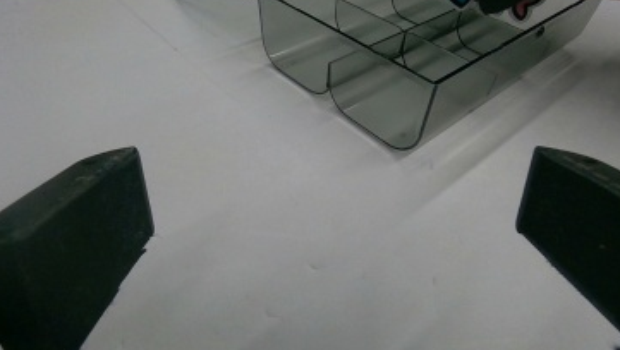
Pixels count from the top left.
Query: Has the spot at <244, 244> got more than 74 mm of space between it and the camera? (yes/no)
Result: yes
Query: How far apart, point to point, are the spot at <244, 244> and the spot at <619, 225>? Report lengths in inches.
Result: Straight line: 4.6 in.
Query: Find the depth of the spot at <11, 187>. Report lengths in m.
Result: About 0.164 m.
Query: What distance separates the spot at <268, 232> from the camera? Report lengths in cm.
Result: I'd say 15.2 cm.
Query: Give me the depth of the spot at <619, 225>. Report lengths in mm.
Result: It's roughly 63 mm from the lens.
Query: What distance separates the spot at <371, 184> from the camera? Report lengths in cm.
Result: Close to 17.2 cm.
